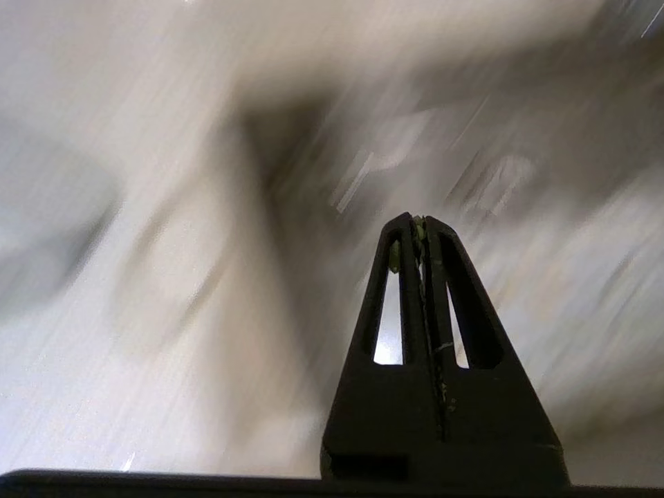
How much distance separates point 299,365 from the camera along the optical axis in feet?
0.94

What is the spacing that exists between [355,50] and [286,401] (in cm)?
23.4

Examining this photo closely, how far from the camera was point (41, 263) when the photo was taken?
283mm

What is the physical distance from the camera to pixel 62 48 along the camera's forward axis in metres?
0.28

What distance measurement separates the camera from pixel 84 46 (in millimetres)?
282

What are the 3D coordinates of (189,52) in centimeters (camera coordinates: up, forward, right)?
(12.3, 28.9, -8.9)

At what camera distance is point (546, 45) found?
30.7cm

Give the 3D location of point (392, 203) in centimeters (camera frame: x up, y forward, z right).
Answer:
(3.1, 30.2, 4.2)

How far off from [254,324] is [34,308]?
129 millimetres

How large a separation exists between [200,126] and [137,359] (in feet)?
0.49

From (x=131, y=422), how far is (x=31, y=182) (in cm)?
15.6

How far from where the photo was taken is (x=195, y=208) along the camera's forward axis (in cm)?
28.7

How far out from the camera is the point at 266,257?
29.1 cm

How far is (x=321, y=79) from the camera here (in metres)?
0.30

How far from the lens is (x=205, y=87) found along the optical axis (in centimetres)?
29.0

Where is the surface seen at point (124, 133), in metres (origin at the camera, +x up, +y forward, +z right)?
(0.070, 0.284, -0.125)

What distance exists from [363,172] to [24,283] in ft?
0.71

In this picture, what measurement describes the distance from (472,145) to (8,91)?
0.29 meters
